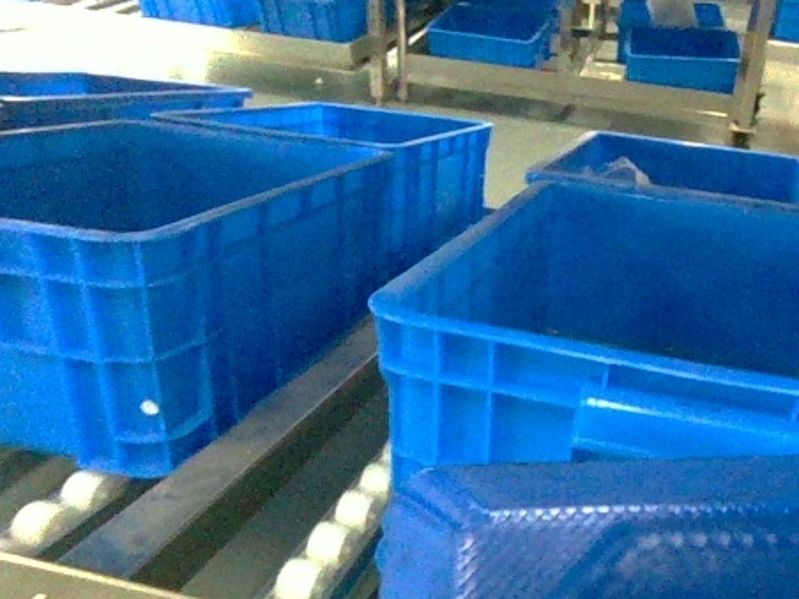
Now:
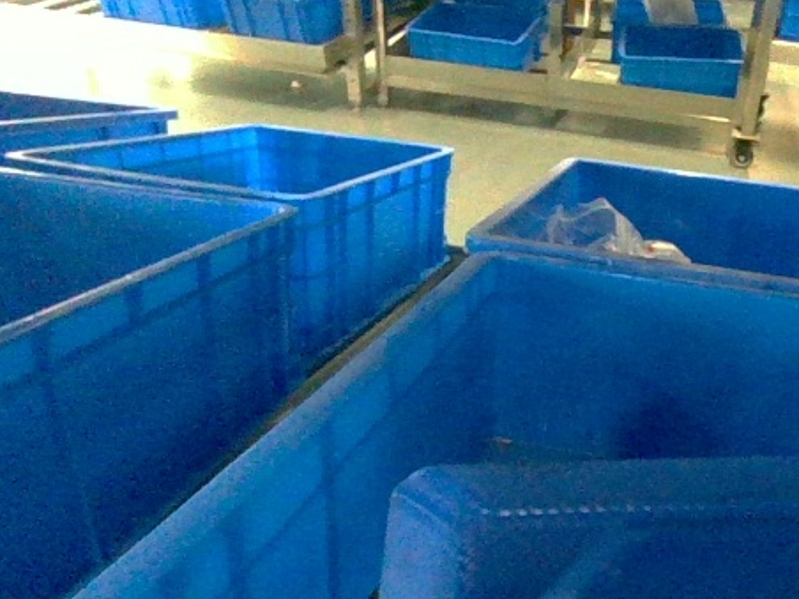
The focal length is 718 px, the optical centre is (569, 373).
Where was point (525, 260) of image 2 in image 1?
[574, 186]
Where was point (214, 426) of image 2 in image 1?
[337, 310]
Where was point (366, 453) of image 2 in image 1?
[486, 283]
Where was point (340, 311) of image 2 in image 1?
[410, 246]
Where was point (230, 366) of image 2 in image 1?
[348, 266]
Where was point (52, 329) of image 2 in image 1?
[266, 206]
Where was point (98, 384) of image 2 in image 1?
[283, 253]
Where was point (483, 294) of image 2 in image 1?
[543, 209]
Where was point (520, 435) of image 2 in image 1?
[566, 327]
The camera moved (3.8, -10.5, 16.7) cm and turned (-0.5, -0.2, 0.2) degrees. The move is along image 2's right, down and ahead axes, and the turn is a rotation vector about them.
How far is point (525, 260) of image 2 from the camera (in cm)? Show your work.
Same point in image 1: (574, 186)
Lens distortion: small
Corrected for the turn = (574, 186) rotated by (0.5, 0.2, -0.2) degrees = (576, 179)
Disparity in y = 179 − 260 = -81 px
Pixels from centre = 179 − 373 = -194 px
Depth = (focal length × move down − pixels from centre × move ahead) ÷ disparity = (718 × (-10.5) − (-194) × 16.7) ÷ (-81) = (-7539 − (-3239.8)) ÷ (-81) = -4299.2 ÷ (-81) = 53.1 cm
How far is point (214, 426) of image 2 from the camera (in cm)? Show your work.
Same point in image 1: (337, 310)
Lens distortion: small
Corrected for the turn = (337, 310) rotated by (0.5, 0.2, -0.2) degrees = (339, 305)
Disparity in x = 339 − 214 = 125 px
Pixels from centre = 339 − 569 = -230 px
Depth = (focal length × move right − pixels from centre × move ahead) ÷ disparity = (718 × 3.8 − (-230) × 16.7) ÷ 125 = (2728.4 − (-3841)) ÷ 125 = 6569.4 ÷ 125 = 52.6 cm
